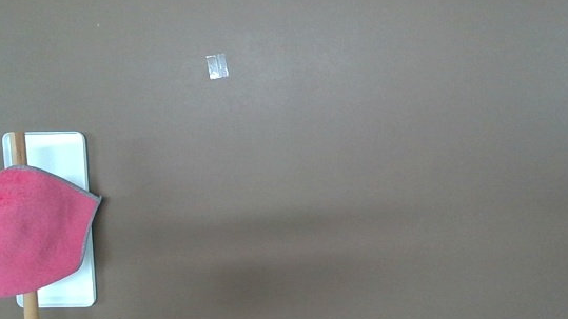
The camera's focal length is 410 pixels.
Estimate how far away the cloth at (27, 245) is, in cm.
45.3
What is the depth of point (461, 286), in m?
0.56
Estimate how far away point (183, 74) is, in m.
0.53
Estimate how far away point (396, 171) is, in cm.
54.7
